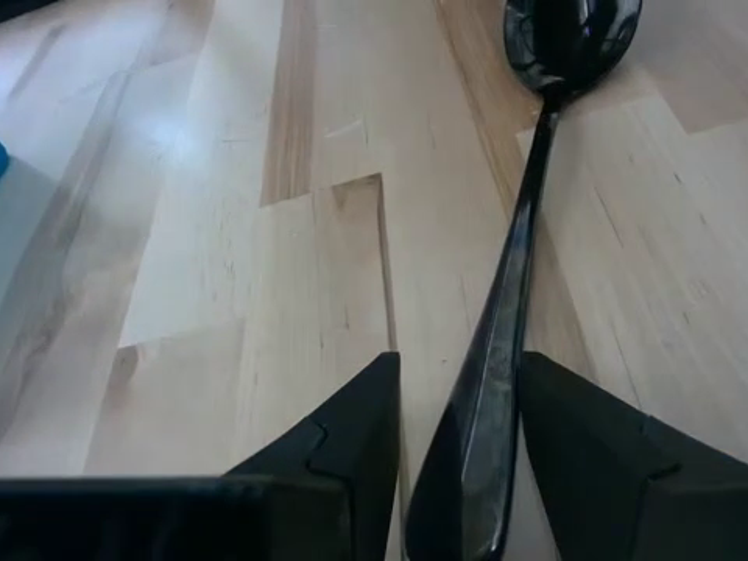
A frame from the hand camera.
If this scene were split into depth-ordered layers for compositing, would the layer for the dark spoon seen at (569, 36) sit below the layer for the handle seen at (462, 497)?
Yes.
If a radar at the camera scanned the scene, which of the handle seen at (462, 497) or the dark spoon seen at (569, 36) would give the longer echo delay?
The dark spoon.
